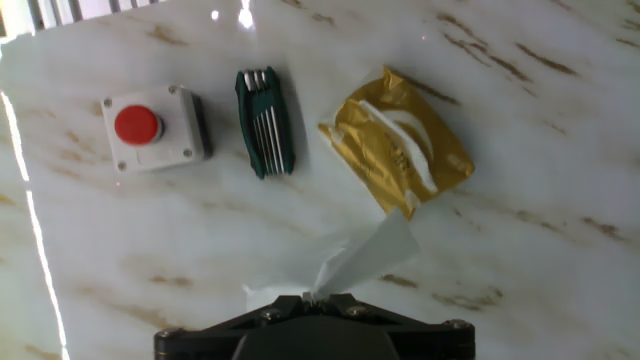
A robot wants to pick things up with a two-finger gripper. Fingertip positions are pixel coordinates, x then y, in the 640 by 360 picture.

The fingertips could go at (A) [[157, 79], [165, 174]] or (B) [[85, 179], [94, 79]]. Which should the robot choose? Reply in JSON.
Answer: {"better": "A", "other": "misses"}

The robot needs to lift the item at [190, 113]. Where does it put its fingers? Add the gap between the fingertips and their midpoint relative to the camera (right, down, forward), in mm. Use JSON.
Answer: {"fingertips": [[98, 140], [200, 119]], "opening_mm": 90, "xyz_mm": [-152, -40, 396]}

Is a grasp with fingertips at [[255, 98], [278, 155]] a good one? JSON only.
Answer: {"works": false, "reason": "too_narrow"}

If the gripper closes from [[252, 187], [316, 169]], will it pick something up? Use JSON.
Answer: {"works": false, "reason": "off_balance"}

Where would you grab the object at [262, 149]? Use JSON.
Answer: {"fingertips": [[233, 130], [298, 117]]}

